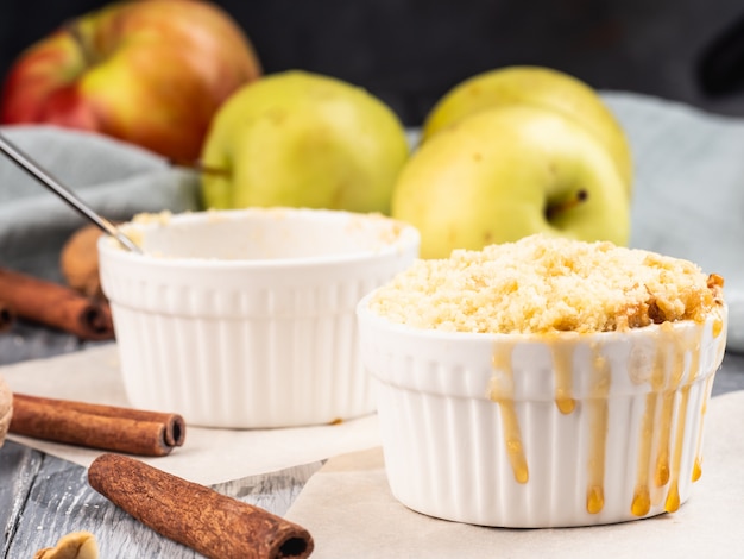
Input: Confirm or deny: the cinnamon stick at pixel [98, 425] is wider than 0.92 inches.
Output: No
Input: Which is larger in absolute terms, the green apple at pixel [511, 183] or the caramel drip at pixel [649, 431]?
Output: green apple
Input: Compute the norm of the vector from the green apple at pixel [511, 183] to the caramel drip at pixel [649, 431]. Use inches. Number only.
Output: 7.2
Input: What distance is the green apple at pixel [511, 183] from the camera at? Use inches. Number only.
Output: 24.0
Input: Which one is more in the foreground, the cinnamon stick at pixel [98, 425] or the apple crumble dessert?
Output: apple crumble dessert
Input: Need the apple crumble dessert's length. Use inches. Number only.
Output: 3.2
